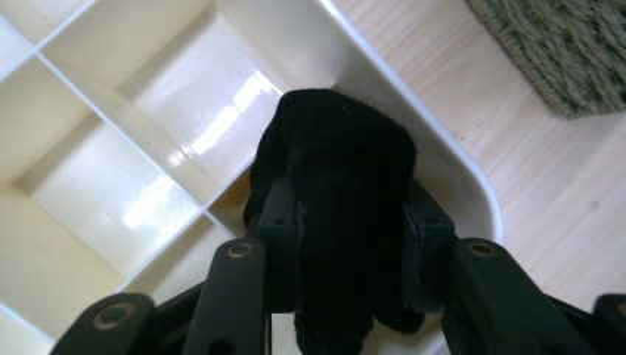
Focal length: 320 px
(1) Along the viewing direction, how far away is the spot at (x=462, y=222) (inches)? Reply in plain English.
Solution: From the viewpoint of this photo, the spot at (x=462, y=222) is 3.1 inches away.
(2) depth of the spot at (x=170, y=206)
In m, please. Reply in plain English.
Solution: The camera sees the spot at (x=170, y=206) at a depth of 0.140 meters.
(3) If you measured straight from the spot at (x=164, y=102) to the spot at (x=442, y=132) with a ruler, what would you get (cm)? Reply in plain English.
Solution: The 3D distance between the spot at (x=164, y=102) and the spot at (x=442, y=132) comes to 11.4 centimeters.
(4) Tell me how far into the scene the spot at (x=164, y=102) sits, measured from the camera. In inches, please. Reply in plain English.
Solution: The spot at (x=164, y=102) has a depth from the camera of 5.4 inches.
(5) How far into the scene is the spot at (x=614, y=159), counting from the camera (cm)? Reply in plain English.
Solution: The distance between the lens and the spot at (x=614, y=159) is 17.7 centimeters.
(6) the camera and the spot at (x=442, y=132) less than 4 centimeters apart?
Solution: no
